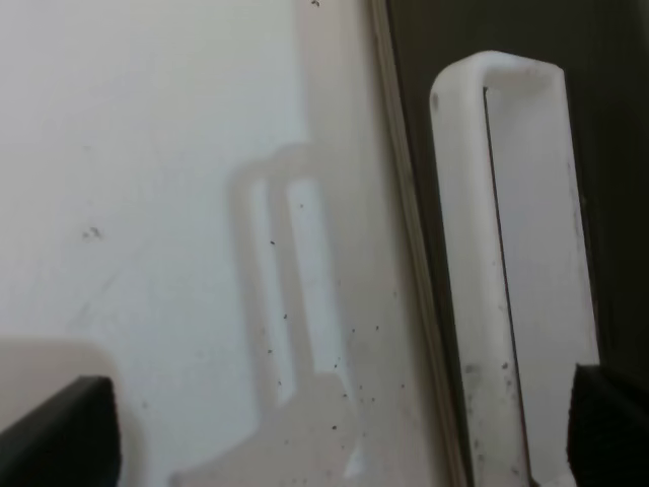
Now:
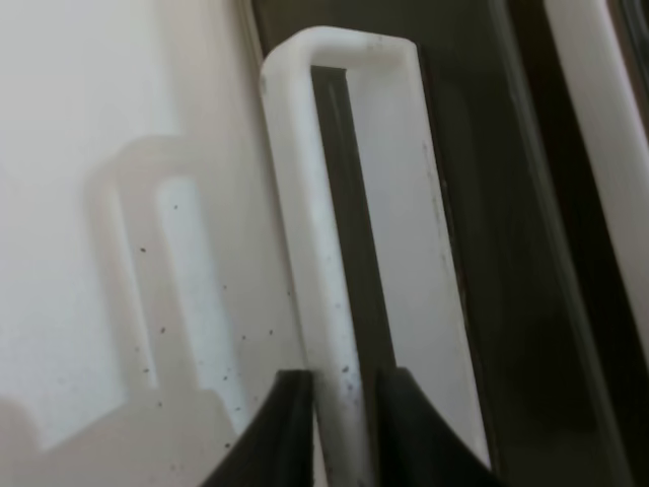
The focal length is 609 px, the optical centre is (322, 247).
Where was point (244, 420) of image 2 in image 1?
[339, 407]
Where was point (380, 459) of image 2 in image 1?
on the gripper
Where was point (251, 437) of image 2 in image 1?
on the gripper
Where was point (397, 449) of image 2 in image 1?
on the gripper
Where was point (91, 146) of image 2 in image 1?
[223, 149]
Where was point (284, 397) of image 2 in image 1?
on the gripper
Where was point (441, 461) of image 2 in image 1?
on the gripper
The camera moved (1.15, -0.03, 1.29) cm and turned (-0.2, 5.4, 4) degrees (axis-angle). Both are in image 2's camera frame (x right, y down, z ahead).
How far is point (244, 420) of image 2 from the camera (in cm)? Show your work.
In image 1: (339, 407)
Lens distortion: small
Corrected for the turn = (339, 407) rotated by (0.2, -5.4, -4) degrees = (293, 405)
Shift in x = 293 - 244 = 49 px
Pixels from centre = 293 - 322 = -29 px
Depth = (focal length * move right - pixels from centre * move ahead) / shift = (609 * 1.15 - (-29) * 1.29) / 49 = (700.35 - (-37.41)) / 49 = 737.76 / 49 = 15.1 cm
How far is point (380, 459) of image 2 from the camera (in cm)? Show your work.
In image 1: it moves with the camera, so can't triangulate
Depth by eye: about 10.8 cm
